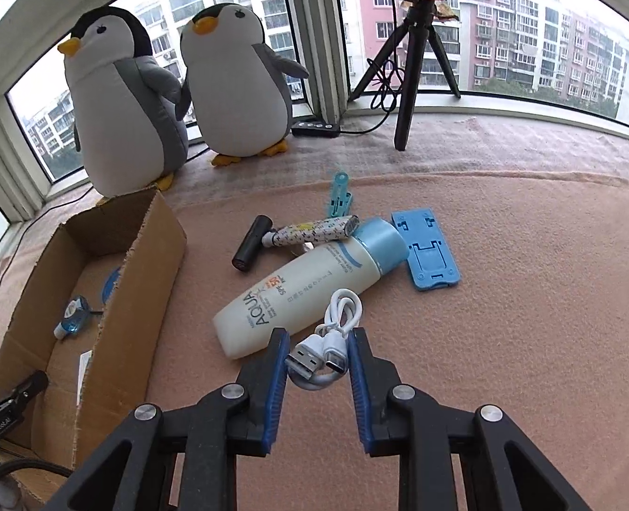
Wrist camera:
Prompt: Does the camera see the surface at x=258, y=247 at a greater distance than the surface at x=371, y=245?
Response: Yes

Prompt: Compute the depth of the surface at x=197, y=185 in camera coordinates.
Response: Around 346 millimetres

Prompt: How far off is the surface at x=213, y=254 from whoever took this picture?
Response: Around 255 millimetres

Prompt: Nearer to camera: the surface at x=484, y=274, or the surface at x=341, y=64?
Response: The surface at x=484, y=274

